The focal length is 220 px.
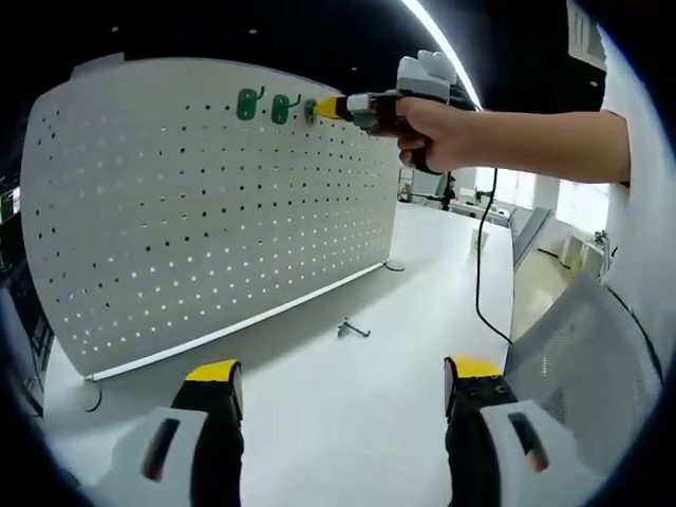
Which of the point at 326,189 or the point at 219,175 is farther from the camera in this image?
the point at 326,189

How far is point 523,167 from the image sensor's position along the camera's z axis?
14.7cm

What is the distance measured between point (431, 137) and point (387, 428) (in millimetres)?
315

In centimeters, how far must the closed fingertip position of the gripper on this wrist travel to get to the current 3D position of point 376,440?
14.3

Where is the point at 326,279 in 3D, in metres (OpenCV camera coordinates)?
(-0.029, 0.040, 0.435)

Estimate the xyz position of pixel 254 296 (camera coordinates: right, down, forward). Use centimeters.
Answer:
(-13.2, 5.6, 31.6)

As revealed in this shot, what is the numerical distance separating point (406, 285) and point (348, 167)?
282 mm

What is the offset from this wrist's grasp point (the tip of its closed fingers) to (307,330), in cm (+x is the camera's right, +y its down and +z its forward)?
(-4.9, 5.9, 20.4)

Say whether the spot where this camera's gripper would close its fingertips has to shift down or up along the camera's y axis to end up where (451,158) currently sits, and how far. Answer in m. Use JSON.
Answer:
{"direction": "up", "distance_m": 0.156}

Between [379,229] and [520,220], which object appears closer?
[379,229]

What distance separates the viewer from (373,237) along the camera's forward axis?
1.692ft

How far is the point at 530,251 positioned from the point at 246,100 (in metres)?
0.92

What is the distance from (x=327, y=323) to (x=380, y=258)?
0.28 metres

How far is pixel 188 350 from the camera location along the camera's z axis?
244 millimetres

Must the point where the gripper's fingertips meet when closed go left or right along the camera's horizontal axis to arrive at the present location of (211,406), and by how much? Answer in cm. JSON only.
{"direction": "left", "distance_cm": 4.6}

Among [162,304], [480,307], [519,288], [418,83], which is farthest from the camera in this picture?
[519,288]

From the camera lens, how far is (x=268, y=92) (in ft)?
0.73

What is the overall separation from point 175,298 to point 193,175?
150 millimetres

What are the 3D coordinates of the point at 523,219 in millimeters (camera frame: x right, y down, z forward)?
(4482, -978, 4106)

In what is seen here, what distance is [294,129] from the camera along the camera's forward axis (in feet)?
0.90

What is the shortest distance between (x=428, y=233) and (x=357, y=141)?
0.70 m

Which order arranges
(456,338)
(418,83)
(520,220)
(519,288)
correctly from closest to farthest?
(418,83) < (456,338) < (519,288) < (520,220)

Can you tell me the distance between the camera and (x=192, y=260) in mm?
229

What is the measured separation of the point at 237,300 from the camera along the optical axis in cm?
29.6

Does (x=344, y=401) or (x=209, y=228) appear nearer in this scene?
(x=344, y=401)

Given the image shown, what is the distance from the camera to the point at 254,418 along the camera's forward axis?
17.7cm

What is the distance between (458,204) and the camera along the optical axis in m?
3.16
